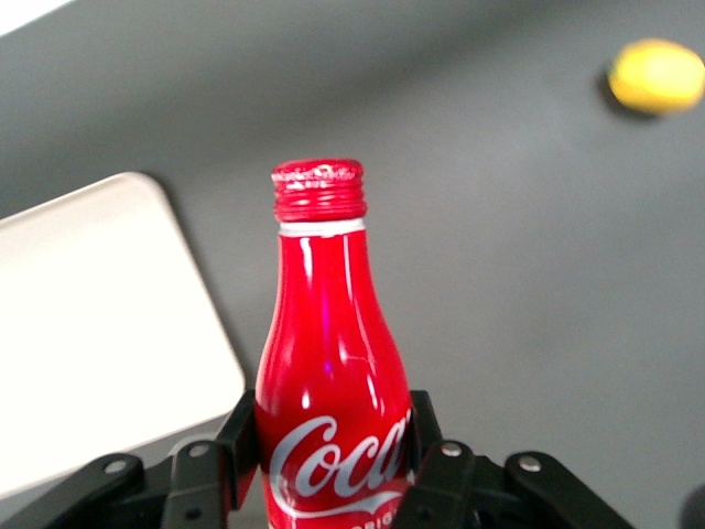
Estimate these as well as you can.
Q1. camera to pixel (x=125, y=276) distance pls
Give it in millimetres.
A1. 438

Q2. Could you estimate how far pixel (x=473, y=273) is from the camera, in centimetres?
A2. 44.8

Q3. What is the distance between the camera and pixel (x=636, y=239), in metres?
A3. 0.447

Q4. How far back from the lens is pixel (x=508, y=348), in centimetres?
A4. 46.2

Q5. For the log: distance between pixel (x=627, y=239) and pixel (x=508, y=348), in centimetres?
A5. 17.1

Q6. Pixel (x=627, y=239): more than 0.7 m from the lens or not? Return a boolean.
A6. False

